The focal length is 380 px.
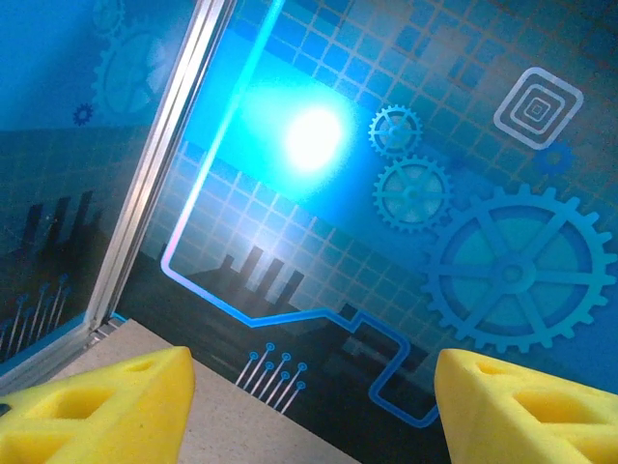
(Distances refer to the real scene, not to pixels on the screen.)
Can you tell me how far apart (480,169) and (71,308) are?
0.75m

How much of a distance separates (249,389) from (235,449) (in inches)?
5.05

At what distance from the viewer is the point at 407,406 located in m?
0.71

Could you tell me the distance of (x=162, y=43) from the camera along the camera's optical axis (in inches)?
20.52

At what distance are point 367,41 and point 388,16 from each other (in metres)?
0.04

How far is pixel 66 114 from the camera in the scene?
435 millimetres

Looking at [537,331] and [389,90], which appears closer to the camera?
[389,90]

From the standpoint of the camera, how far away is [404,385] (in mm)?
696

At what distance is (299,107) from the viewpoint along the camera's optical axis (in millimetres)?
594

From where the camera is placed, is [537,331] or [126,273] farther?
[126,273]

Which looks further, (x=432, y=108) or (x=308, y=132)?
(x=308, y=132)

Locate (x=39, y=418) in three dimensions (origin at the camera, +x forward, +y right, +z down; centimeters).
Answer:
(6.1, -4.5, 3.1)

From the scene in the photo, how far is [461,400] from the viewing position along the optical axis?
7.9cm

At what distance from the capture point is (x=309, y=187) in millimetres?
629

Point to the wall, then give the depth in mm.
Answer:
(502, 270), 601 mm

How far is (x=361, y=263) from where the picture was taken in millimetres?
648

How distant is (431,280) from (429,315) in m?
0.07

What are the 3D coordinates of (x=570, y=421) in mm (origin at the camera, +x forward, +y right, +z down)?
(67, 47, 34)
